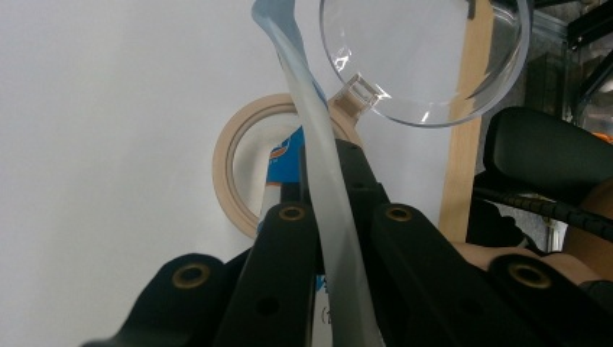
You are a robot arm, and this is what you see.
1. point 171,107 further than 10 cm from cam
Yep
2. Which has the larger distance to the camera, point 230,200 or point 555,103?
Point 555,103
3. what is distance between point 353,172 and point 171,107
Around 19.1 cm
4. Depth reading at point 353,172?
Around 9.9 cm
